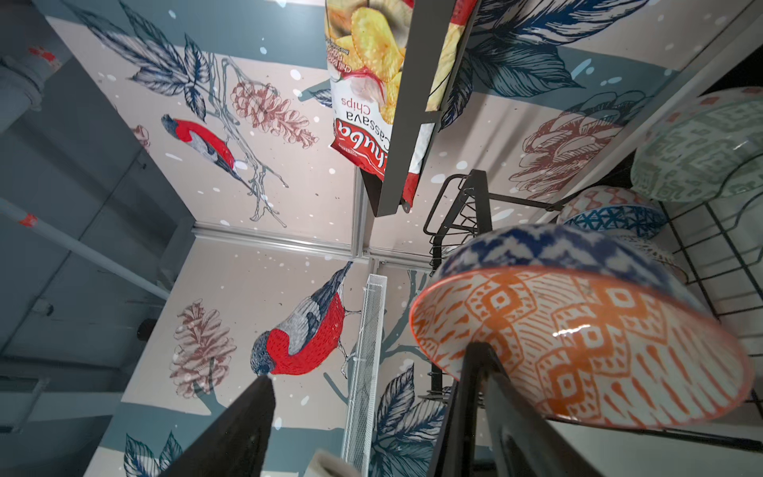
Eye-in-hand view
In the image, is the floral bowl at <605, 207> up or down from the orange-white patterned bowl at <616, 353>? Up
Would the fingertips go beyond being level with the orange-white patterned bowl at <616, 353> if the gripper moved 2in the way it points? Yes
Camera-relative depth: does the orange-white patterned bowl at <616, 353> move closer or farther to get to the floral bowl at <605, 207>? Farther
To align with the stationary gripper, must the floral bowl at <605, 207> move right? No
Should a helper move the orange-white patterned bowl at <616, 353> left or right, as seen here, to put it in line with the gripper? Left
